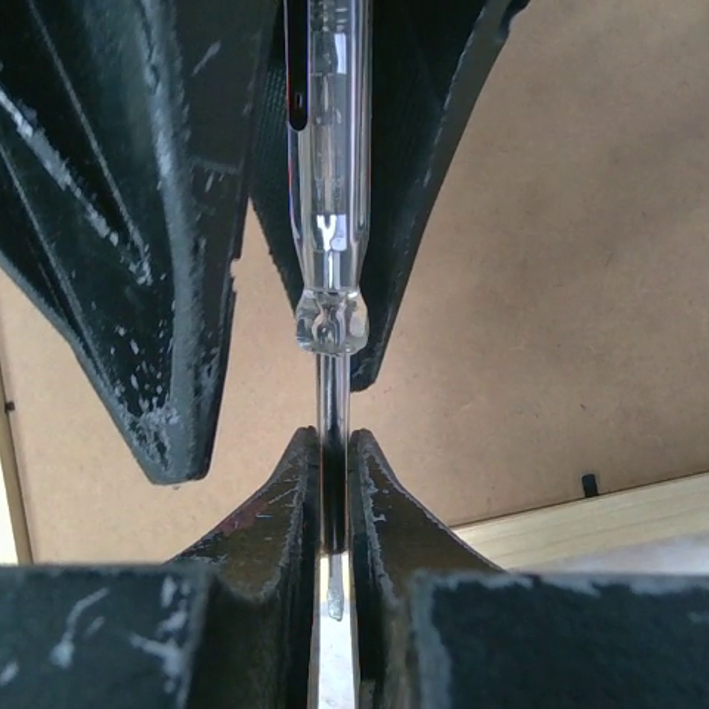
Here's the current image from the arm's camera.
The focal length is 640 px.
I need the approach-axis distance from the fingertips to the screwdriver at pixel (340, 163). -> 1.2 centimetres
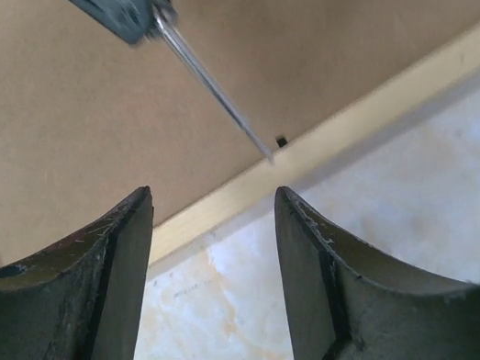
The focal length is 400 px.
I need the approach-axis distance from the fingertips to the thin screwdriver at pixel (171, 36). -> 3.9 centimetres
